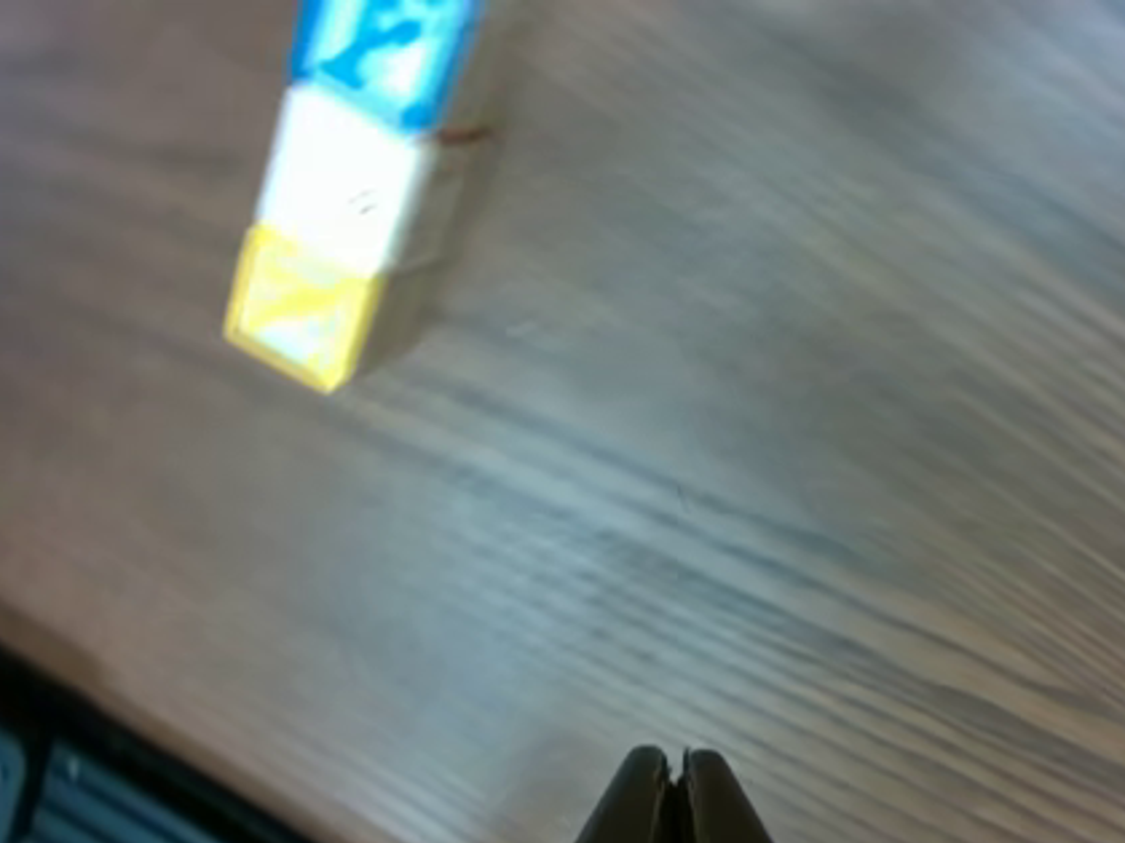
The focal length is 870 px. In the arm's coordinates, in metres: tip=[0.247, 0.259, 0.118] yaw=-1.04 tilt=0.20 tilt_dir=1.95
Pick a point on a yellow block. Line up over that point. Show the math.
Yellow block: at (298, 317)
Where the gripper would land: (775, 423)
Gap right in the image ≈ -0.105 m
Gap up in the image ≈ 0.027 m
Image right, in the arm's axes = (cos(yaw), sin(yaw)) = (cos(-1.04), sin(-1.04)) = (0.506, -0.862)
Image up, in the arm's axes = (-sin(yaw), cos(yaw)) = (0.862, 0.506)
Move = gap right × image right + gap up × image up = -0.105 × (0.506, -0.862) + 0.027 × (0.862, 0.506) = (-0.030, 0.104) m
Goal = tip + move = (0.247, 0.259) + (-0.030, 0.104) = (0.217, 0.363) m
Distance to move = √((-0.030)² + 0.104²) = 0.108 m
Lined up to begin with (within 0.02 m)? 0.108 ≥ 0.02, so no
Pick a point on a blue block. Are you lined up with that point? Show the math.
Blue block: at (384, 49)
Where the gripper would land: (775, 423)
Gap right in the image ≈ -0.076 m
Gap up in the image ≈ 0.080 m
Image right, in the arm's axes = (cos(yaw), sin(yaw)) = (cos(-1.04), sin(-1.04)) = (0.506, -0.862)
Image up, in the arm's axes = (-sin(yaw), cos(yaw)) = (0.862, 0.506)
Move = gap right × image right + gap up × image up = -0.076 × (0.506, -0.862) + 0.080 × (0.862, 0.506) = (0.031, 0.106) m
Goal = tip + move = (0.247, 0.259) + (0.031, 0.106) = (0.278, 0.365) m
Distance to move = √(0.031² + 0.106²) = 0.110 m
Lined up (within 0.02 m)? 0.110 ≥ 0.02, so no
